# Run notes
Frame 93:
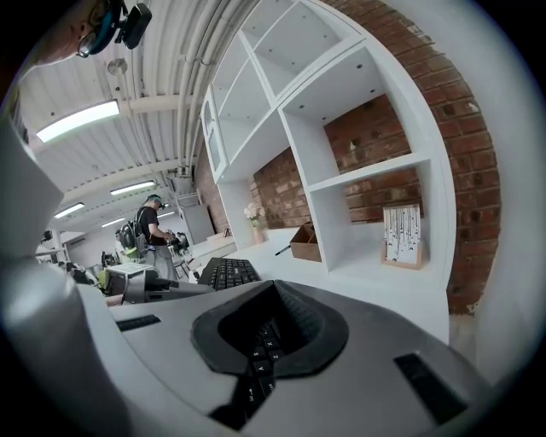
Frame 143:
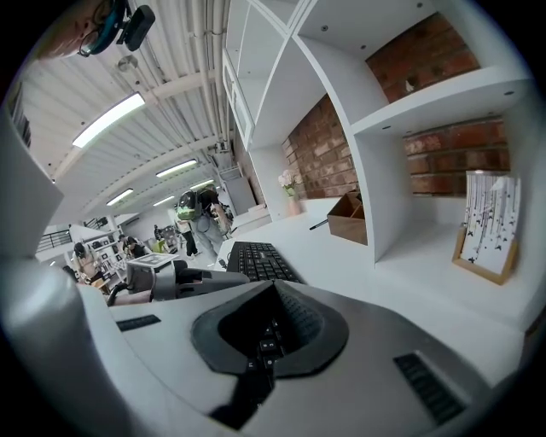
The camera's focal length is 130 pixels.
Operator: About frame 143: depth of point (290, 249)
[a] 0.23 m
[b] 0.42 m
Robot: [b]
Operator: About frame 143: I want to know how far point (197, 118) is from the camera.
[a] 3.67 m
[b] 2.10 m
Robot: [b]
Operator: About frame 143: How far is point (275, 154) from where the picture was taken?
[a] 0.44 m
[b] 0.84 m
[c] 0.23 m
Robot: [b]
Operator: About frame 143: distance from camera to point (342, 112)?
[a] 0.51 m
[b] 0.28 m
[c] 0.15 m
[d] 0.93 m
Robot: [c]
